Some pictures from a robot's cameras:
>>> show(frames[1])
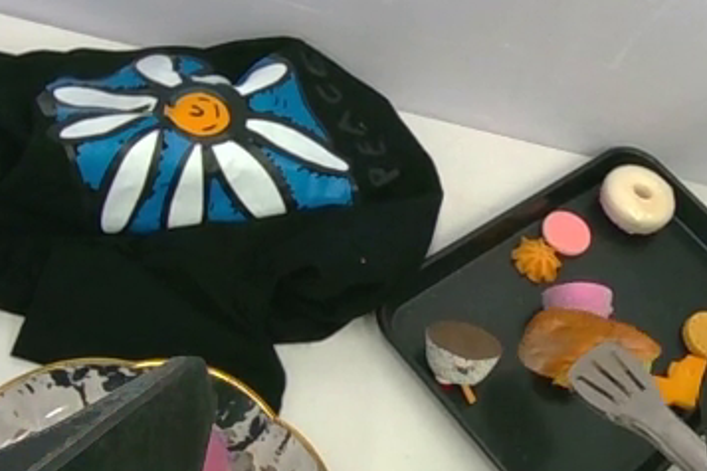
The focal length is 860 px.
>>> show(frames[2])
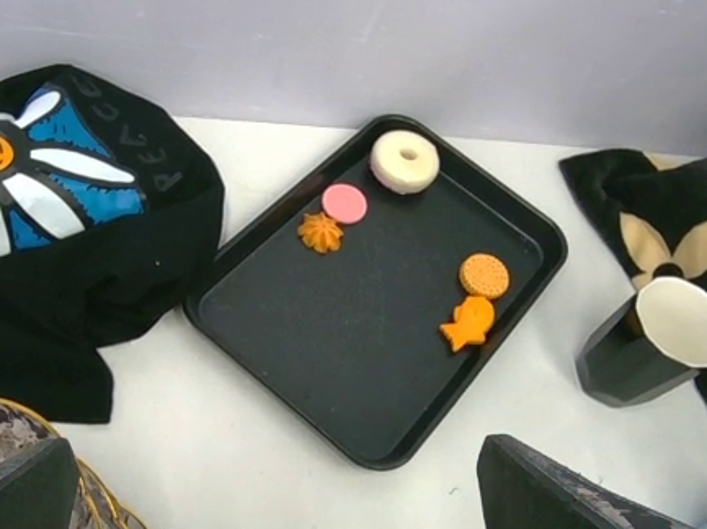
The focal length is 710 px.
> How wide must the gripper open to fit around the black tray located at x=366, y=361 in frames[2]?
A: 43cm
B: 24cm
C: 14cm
B
